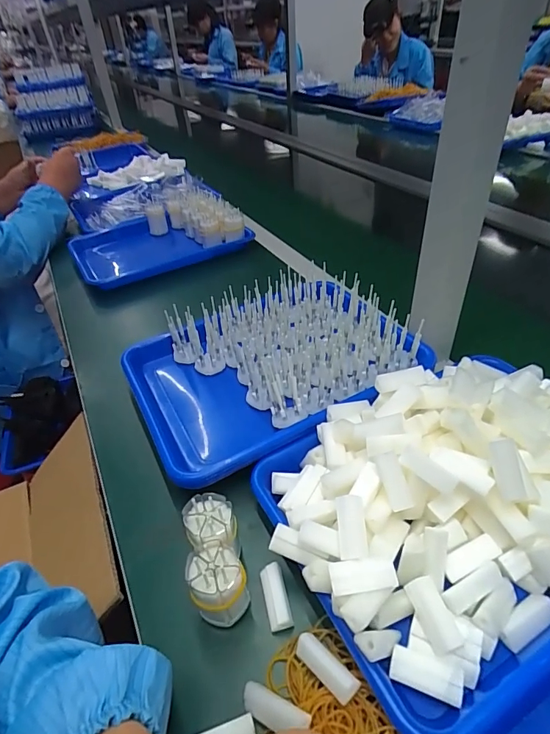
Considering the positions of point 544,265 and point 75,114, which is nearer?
point 544,265

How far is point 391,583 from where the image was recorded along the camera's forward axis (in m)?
0.287

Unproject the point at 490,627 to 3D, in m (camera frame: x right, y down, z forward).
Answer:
(0.150, 0.181, 0.291)

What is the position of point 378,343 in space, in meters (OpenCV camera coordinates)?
(0.125, -0.029, 0.506)

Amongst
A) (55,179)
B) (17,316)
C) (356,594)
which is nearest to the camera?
(356,594)

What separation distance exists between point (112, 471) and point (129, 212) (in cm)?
64.7

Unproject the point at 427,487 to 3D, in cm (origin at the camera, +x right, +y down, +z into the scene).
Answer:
(12.4, 9.8, 34.2)

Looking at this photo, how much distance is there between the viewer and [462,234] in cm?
44.4

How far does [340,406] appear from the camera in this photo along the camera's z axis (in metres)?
0.430

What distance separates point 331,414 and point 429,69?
2.428 metres

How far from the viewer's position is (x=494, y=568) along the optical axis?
0.312 m

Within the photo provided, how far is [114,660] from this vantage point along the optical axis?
0.237 metres

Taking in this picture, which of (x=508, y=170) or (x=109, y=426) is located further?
(x=508, y=170)

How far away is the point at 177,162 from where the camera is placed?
1.222 m

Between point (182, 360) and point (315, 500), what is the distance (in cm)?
28.5

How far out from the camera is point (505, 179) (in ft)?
4.307

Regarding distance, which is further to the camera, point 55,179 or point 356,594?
point 55,179

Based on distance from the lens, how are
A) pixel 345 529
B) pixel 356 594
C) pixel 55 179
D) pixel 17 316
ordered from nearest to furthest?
pixel 356 594
pixel 345 529
pixel 17 316
pixel 55 179

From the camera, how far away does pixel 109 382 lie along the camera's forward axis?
712mm

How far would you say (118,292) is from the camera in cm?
74.9

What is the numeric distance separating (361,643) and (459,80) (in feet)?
1.453

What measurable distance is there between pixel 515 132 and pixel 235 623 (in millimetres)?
1501

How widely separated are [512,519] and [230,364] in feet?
1.141
